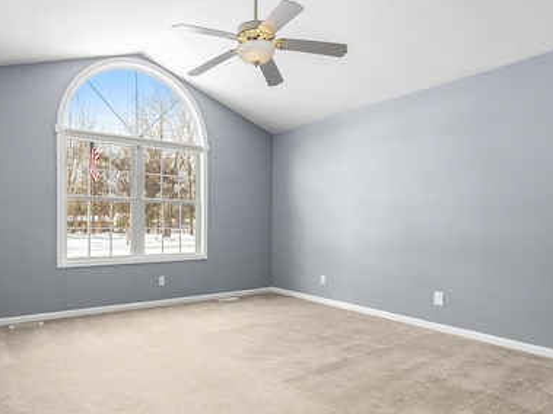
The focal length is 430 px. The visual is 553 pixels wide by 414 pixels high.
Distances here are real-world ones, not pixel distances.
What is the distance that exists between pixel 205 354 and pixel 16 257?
96.4 inches

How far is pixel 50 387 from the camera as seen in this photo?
2.74 m

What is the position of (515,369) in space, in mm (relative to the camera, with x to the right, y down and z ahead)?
(1776, 1226, 3352)

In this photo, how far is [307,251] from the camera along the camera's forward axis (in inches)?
237

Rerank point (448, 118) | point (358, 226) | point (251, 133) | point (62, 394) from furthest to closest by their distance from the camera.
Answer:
1. point (251, 133)
2. point (358, 226)
3. point (448, 118)
4. point (62, 394)

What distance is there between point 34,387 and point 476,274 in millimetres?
3834

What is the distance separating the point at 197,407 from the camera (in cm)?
250

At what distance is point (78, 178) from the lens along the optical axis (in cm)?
496

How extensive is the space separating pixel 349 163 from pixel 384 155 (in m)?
0.52

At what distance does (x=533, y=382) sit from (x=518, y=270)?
1121 mm

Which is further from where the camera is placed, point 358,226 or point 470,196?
point 358,226

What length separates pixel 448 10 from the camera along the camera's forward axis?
11.6 feet

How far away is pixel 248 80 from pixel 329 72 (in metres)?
1.04

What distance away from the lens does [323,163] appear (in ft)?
19.1

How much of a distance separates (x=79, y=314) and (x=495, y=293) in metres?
4.30

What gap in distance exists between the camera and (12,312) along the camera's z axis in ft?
14.3

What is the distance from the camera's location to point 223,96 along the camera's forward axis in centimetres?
586

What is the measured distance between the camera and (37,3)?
3.27 metres

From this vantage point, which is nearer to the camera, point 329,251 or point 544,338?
point 544,338

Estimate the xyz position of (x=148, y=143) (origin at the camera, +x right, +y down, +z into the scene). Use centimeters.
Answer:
(-165, -80, 546)

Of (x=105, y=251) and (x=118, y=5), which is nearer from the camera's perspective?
(x=118, y=5)

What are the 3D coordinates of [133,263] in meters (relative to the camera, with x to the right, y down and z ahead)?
(-1.78, 0.70, 5.21)

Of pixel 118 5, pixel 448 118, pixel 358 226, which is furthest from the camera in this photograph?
pixel 358 226
